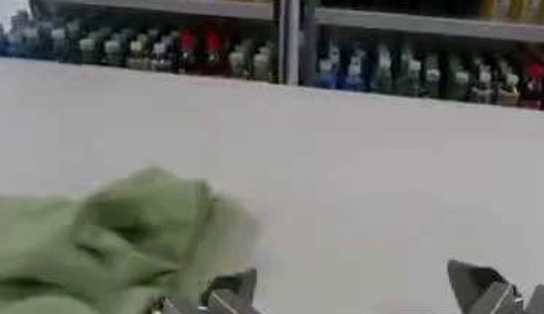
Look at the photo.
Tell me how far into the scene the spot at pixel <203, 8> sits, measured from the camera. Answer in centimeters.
Roughly 132.0 centimeters
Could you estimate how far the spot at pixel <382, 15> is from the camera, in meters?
Roughly 1.220 meters
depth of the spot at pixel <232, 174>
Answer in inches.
Roughly 18.1 inches
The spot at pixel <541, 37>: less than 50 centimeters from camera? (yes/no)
No
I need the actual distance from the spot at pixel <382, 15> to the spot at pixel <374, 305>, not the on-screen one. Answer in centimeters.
Roughly 103.8 centimeters
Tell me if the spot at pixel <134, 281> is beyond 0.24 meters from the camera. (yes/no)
Yes
